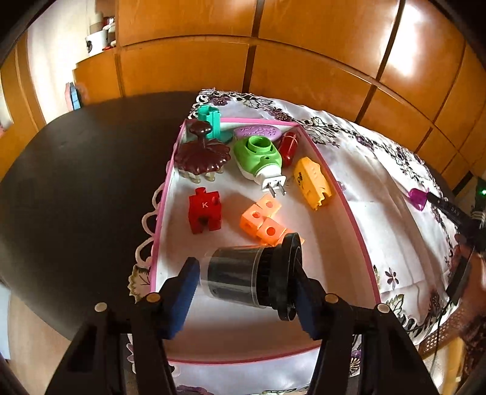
1. open gripper how much for the red block @ (205,204)?
(A) 0.06 m (B) 0.03 m
(B)
2. Please identify which of the red block @ (205,204) and the tray @ (220,332) is nearest the camera.
(A) the tray (B) the red block
(A)
